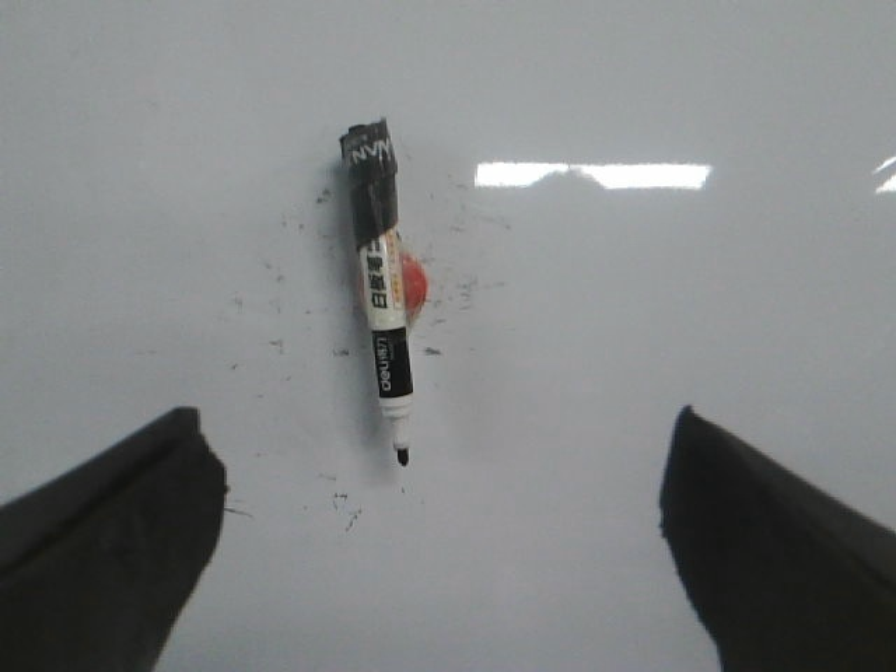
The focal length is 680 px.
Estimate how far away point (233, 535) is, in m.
0.310
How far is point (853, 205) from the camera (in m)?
0.301
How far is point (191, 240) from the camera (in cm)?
29.3
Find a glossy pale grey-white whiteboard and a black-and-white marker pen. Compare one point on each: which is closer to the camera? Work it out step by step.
Glossy pale grey-white whiteboard: at (178, 272), depth ≈ 29.5 cm
Black-and-white marker pen: at (368, 157), depth ≈ 26.4 cm
Comparison: 26.4 < 29.5
Closer: black-and-white marker pen
